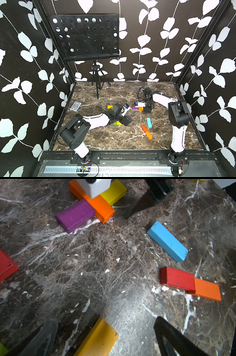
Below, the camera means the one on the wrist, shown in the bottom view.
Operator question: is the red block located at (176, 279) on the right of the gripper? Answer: Yes.
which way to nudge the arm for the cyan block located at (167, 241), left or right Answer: right
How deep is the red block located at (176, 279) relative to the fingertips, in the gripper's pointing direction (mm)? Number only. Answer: 83
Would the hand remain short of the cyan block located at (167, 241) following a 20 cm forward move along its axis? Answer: No.
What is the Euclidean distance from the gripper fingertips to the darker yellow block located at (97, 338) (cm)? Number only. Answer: 4.3
